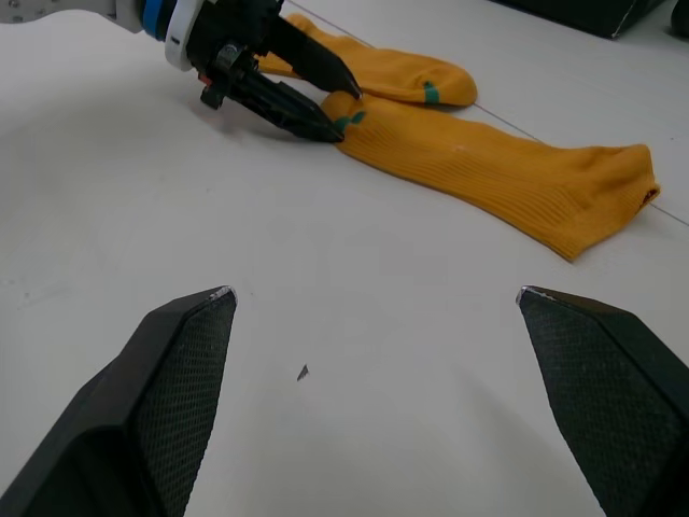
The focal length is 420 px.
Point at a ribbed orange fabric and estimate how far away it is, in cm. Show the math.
Location: (567, 198)
Opposite edges: (352, 156), (639, 208)
Apparent size = sqrt((639 - 352)**2 + (208 - 156)**2) = 292 px
Physical size ~ 16.6 cm
Distance from the camera = focal length * physical size / apparent size = 420 * 16.6 / 292 = 23.9 cm
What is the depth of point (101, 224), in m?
0.212
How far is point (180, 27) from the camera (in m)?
0.233
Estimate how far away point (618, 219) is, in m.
0.232
